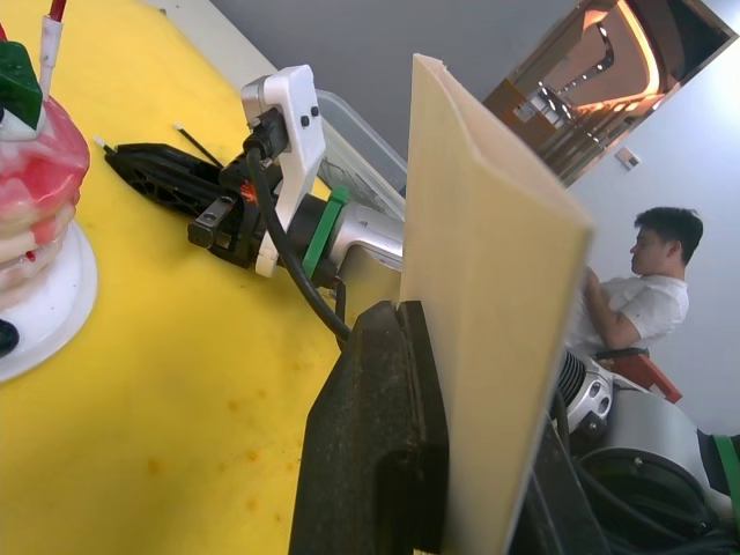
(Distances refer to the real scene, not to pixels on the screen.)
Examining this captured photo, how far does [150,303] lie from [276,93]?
0.115 m

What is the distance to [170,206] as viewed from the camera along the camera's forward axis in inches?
10.43

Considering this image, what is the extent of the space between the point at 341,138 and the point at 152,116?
0.851 ft

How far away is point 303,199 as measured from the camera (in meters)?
0.255

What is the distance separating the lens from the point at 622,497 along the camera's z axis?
0.786 ft

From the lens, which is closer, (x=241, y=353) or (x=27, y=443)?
(x=27, y=443)

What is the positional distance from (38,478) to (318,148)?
187 mm

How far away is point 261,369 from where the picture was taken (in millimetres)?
236

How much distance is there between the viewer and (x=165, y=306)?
21.9 centimetres

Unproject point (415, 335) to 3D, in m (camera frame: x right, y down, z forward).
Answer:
(0.007, 0.009, 0.072)

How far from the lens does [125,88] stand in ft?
1.055

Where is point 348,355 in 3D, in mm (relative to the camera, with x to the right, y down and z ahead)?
(-4, 12, 71)

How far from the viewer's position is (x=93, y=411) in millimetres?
167

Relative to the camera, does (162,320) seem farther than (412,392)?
Yes

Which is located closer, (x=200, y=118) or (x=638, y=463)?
(x=638, y=463)

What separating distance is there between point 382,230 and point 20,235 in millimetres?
168

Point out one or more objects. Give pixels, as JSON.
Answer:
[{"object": "person", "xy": [636, 289]}]

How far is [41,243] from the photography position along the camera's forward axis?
15.1cm
